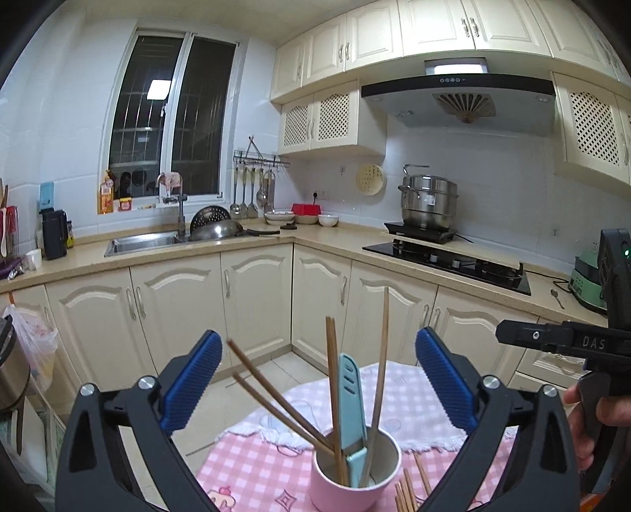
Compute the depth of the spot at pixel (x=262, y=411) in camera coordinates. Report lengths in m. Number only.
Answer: 0.323
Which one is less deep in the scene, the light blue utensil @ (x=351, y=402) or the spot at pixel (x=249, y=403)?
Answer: light blue utensil @ (x=351, y=402)
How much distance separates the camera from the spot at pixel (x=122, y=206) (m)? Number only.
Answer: 1.103
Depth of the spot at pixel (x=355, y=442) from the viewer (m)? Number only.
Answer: 0.189
